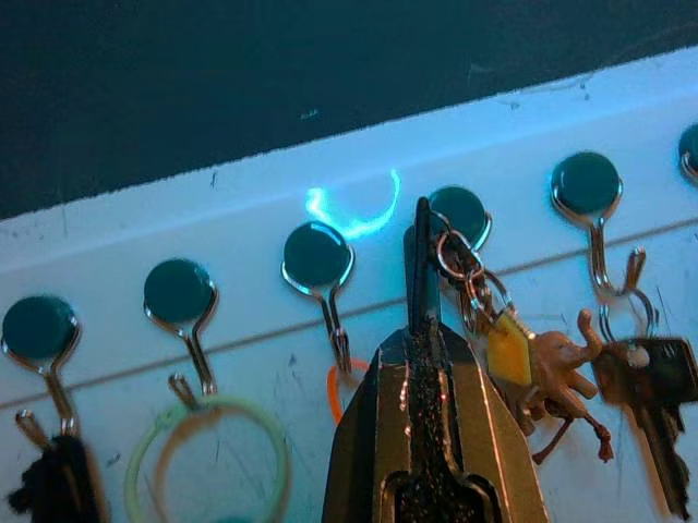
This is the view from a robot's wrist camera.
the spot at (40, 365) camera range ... 13.3 centimetres
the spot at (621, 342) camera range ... 12.6 centimetres
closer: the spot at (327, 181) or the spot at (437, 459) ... the spot at (437, 459)
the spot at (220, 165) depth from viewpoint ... 14.4 centimetres
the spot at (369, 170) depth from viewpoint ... 14.2 centimetres
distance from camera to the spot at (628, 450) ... 13.1 centimetres
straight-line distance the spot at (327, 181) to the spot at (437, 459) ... 9.4 centimetres
